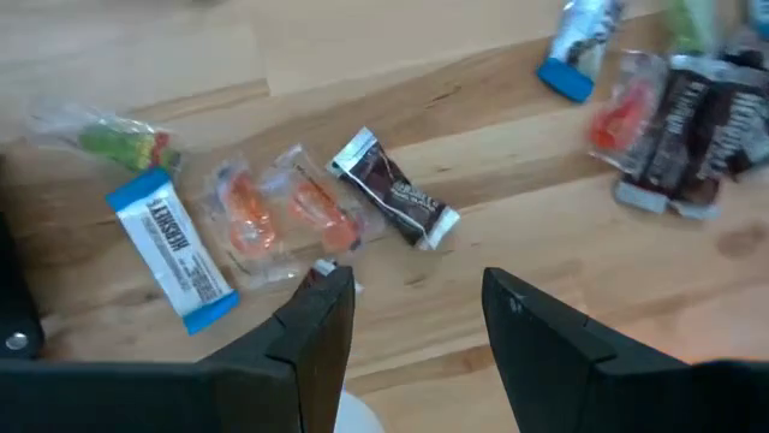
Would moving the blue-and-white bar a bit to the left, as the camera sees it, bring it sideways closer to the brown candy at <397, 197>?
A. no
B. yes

A. no

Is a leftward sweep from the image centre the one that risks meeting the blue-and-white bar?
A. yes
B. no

A. yes

